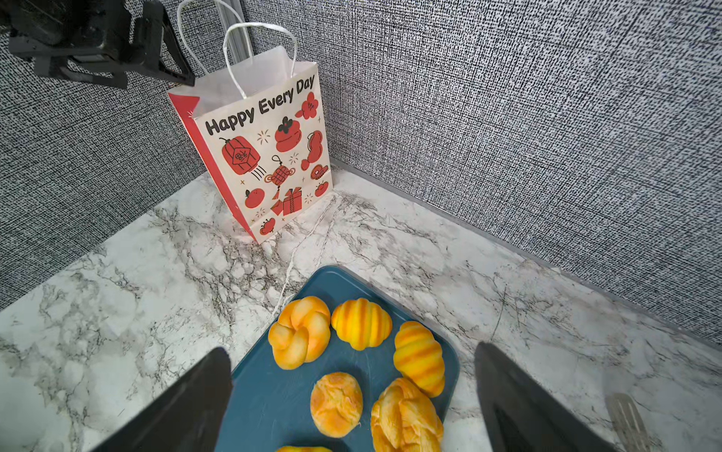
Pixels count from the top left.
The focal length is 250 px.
In the unaltered camera image, is the round bun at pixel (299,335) to the left or right of the gripper? -> Left
Holding the round bun still, which way must the gripper be shifted, left or right as the camera sees it, to end up at the round bun? -> Left
